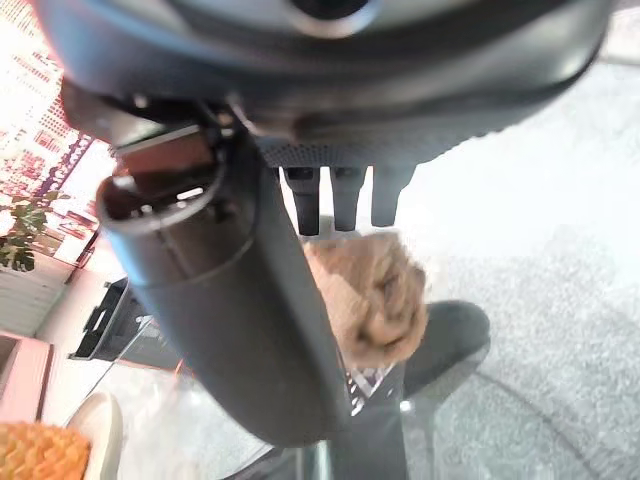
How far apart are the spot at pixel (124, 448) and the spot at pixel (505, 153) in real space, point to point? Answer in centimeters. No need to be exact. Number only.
78
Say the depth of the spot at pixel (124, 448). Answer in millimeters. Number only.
331
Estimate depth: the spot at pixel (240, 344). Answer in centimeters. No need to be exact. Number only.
7
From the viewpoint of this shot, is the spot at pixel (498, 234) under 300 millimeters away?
No.
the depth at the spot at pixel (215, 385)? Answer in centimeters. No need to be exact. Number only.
7
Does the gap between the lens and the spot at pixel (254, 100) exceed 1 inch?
Yes.
